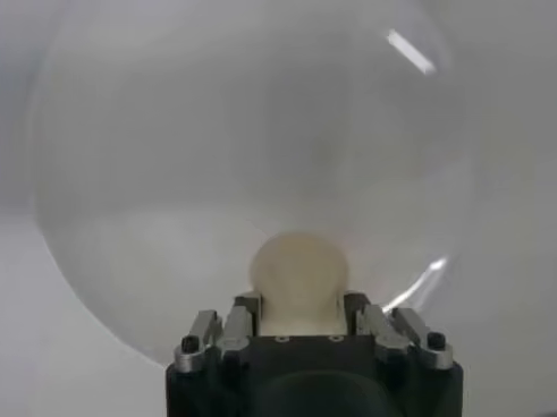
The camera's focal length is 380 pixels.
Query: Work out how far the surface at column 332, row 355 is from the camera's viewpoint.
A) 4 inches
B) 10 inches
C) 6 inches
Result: C
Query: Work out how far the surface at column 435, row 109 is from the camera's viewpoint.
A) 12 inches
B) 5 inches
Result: A
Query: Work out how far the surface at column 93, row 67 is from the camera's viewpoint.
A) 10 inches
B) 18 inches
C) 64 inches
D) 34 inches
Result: A
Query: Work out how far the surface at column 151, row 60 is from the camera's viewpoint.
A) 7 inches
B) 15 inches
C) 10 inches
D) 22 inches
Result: C
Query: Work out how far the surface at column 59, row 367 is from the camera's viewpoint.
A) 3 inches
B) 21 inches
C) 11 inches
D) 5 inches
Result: C
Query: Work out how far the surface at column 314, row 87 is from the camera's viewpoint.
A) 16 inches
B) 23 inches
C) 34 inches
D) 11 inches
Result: D
